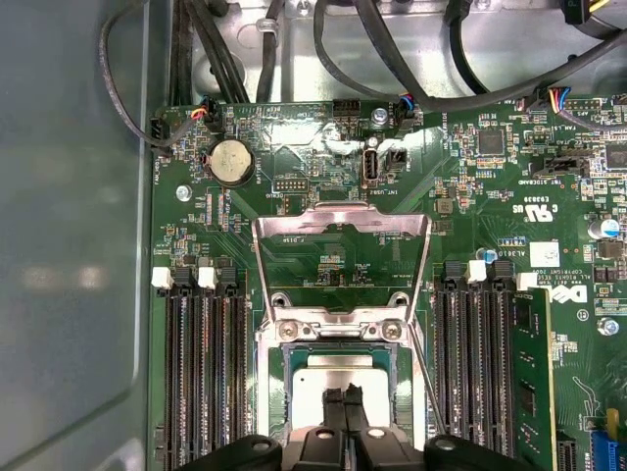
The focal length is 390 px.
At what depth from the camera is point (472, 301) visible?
0.173 m

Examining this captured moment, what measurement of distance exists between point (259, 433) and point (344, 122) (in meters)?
0.151

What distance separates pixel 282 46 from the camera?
206 millimetres

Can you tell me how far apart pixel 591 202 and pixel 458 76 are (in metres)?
0.088

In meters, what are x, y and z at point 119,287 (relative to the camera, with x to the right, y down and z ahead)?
(-0.082, 0.020, 0.165)

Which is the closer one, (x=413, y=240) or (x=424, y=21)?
(x=413, y=240)

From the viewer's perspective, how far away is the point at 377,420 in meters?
0.167

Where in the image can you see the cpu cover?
(341,220)

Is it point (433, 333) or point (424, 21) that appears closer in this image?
point (433, 333)

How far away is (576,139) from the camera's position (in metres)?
0.180

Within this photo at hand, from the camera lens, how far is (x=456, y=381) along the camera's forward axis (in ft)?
0.567

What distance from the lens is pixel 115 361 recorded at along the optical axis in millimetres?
160

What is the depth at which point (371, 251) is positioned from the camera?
0.595 feet

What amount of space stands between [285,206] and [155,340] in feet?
0.289

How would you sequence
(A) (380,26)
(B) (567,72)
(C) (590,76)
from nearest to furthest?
(A) (380,26)
(B) (567,72)
(C) (590,76)

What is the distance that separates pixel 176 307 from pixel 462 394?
0.444ft

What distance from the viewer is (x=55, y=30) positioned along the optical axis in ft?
0.418

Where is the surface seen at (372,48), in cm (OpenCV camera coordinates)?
(3.2, -10.1, 20.3)
